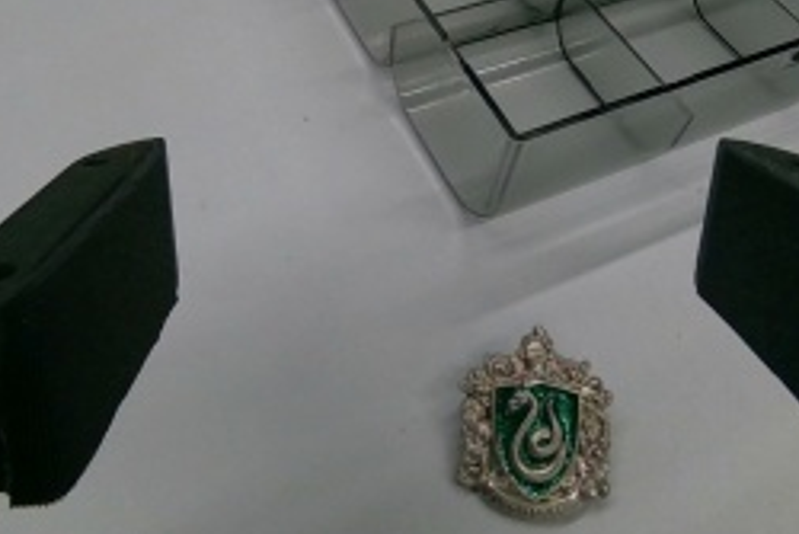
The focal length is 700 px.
breadth of the small metal crest badge: 3 centimetres
